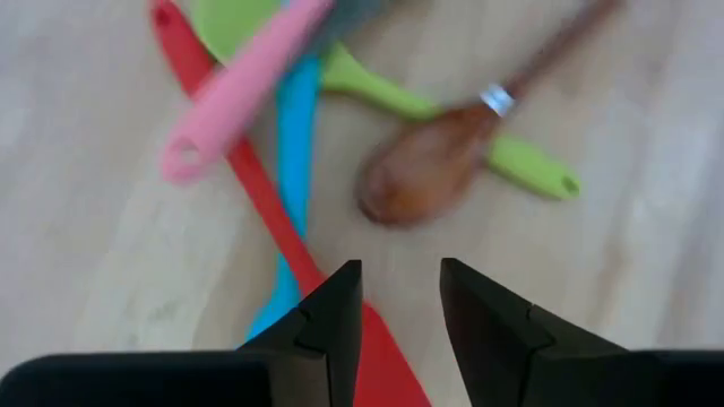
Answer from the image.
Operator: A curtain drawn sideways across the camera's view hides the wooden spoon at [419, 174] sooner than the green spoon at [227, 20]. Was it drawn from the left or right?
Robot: Right
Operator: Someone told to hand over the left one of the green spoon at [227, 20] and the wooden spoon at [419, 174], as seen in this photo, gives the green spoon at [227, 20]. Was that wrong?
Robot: No
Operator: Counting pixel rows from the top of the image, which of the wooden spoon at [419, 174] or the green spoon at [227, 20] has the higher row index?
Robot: The wooden spoon
